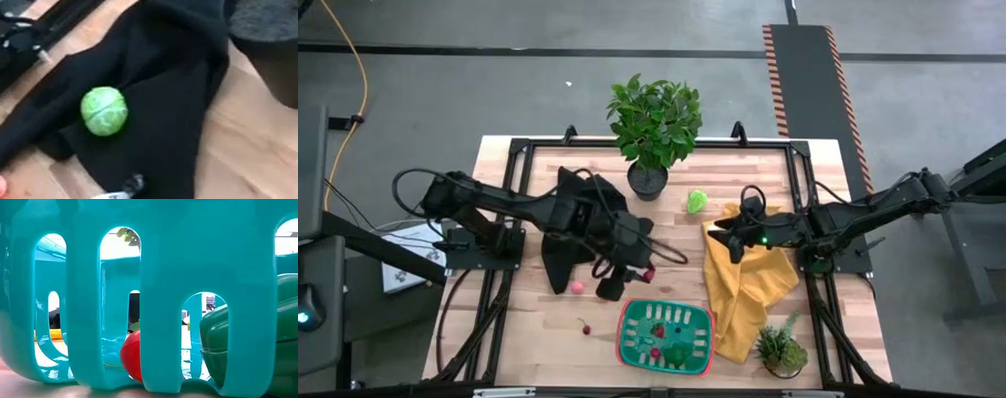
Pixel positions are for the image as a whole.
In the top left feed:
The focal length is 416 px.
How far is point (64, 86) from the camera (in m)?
0.536
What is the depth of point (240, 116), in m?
0.397
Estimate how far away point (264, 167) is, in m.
0.354
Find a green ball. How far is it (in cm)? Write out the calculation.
Location: (104, 110)
Opposite edges: (103, 86), (103, 136)
Apparent size = 136 − 86 = 50 px
Actual size ≈ 5.4 cm
Depth = focal length × actual size / apparent size = 416 × 5.4 / 50 = 44.9 cm
